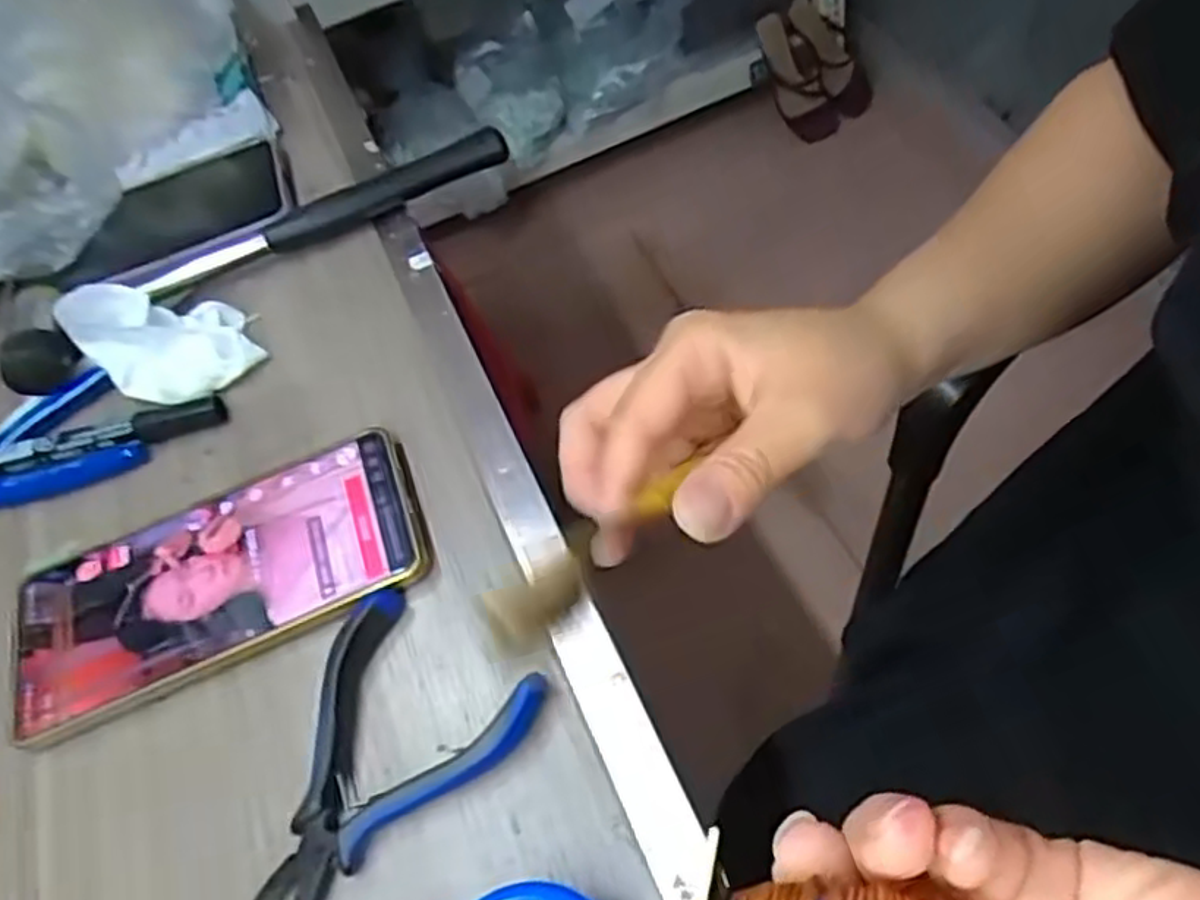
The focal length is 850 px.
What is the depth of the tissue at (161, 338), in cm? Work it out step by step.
Edges: (54, 318), (269, 356)
Physical size: about 10.4 cm
Apparent size = sqrt((269 - 54)^2 + (356 - 318)^2) = 218 px
Depth = focal length * physical size / apparent size = 850 * 10.4 / 218 = 40.6 cm
